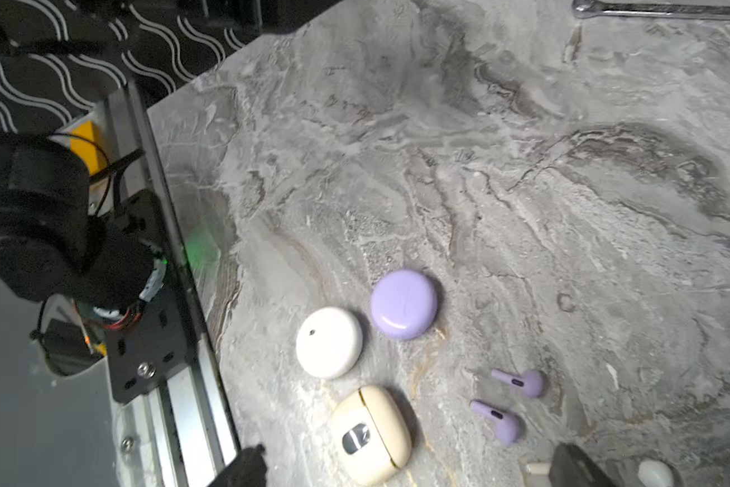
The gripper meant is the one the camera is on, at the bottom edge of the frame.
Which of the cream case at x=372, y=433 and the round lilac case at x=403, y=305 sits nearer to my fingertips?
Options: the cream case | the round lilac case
the cream case
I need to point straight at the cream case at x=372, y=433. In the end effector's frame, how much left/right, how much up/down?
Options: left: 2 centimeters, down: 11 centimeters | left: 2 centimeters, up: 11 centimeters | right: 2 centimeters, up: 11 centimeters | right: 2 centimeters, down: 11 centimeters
left: 2 centimeters, down: 11 centimeters
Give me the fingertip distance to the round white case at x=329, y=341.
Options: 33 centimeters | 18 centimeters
18 centimeters
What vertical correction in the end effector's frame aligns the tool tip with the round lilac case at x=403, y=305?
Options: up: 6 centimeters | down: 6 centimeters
down: 6 centimeters
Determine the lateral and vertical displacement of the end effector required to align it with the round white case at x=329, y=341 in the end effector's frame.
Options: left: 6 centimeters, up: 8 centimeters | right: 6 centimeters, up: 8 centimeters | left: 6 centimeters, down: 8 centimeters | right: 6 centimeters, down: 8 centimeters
left: 6 centimeters, down: 8 centimeters
